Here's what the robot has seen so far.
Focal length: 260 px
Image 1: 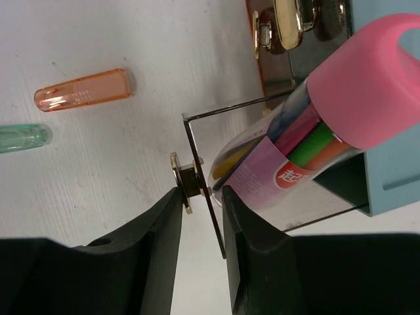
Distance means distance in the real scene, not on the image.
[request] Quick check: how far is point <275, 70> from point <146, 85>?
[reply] 4.8 inches.
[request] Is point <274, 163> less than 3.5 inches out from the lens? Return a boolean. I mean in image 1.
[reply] False
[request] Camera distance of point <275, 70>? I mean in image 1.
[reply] 8.7 inches.
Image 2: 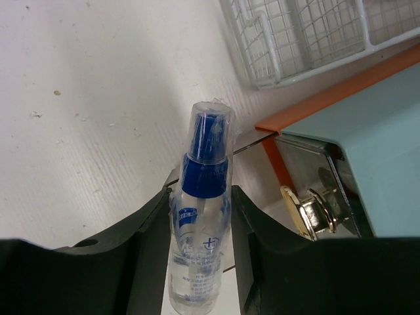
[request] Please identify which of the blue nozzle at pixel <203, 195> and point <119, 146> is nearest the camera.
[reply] The blue nozzle at pixel <203, 195>.
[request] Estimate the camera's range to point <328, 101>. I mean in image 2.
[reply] 6.9 inches.
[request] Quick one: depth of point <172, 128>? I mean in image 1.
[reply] 10.4 inches.
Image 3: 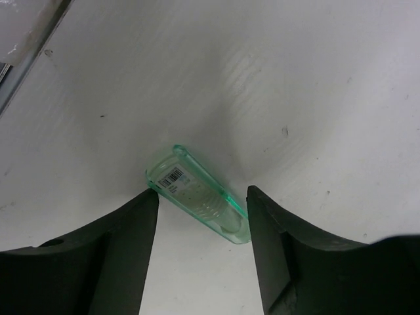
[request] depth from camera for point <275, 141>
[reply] 5.9 inches.
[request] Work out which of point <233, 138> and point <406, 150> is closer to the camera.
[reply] Point <233, 138>.
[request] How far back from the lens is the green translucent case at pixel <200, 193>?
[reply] 5.9 inches.
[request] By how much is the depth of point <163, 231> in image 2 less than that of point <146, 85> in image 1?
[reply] 5.5 inches.
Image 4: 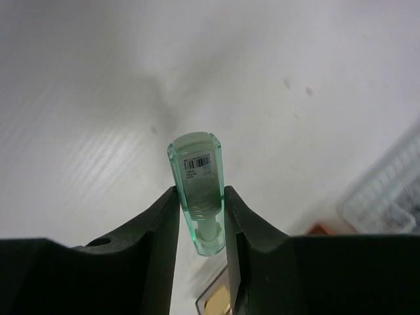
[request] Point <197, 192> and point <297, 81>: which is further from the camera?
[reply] Point <297, 81>.
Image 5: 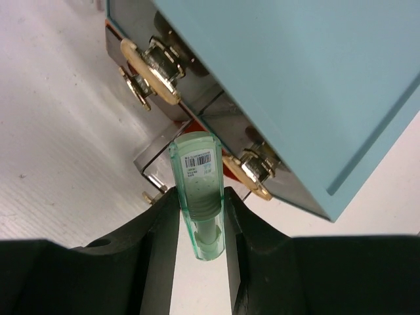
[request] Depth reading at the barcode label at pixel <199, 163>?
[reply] 5.3 inches.
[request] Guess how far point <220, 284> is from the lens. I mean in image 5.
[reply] 11.5 inches.
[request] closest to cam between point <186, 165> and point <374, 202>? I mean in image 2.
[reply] Point <374, 202>.
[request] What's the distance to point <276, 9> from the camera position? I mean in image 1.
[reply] 6.0 inches.
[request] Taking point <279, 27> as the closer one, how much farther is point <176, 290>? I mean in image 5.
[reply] 6.1 inches.
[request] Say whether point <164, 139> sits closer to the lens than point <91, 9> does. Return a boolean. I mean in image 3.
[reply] False
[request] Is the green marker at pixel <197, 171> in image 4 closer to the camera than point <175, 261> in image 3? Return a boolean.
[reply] True
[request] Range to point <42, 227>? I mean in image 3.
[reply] 6.0 inches.
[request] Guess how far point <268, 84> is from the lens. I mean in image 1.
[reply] 9.7 inches.
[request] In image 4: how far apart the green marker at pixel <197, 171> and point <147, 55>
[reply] 3.8 inches.
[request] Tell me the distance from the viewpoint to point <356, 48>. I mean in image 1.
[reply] 3.6 inches.
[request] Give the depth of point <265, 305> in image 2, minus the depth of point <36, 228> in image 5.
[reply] -6.1 inches.
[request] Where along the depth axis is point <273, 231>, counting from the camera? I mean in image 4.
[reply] 3.3 inches.
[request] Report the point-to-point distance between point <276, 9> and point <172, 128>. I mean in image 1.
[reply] 5.8 inches.
